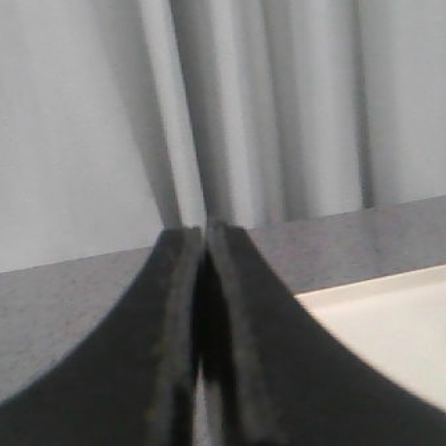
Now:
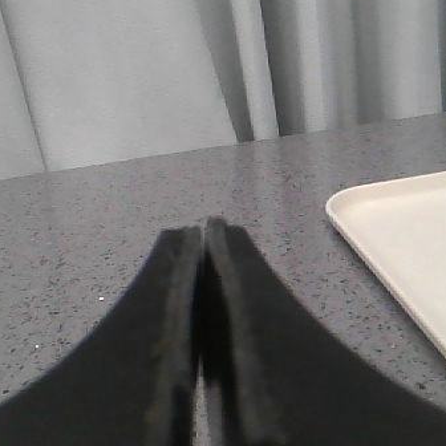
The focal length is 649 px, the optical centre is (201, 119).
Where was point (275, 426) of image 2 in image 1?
on the gripper
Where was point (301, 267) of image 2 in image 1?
hidden
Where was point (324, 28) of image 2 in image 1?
[251, 128]
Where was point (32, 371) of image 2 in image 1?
out of view
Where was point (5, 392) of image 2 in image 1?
out of view
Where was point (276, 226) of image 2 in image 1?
hidden
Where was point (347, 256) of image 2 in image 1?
hidden
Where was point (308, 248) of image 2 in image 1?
hidden
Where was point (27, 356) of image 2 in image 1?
out of view
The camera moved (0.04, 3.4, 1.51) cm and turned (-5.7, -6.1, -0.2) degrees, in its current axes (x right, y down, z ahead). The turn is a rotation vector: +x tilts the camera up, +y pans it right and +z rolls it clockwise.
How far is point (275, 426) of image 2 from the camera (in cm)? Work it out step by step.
In image 1: it moves with the camera, so can't triangulate
Estimated depth ≈ 6.0 cm
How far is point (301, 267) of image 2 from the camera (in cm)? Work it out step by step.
In image 1: hidden, so can't triangulate
Estimated depth ≈ 37.6 cm
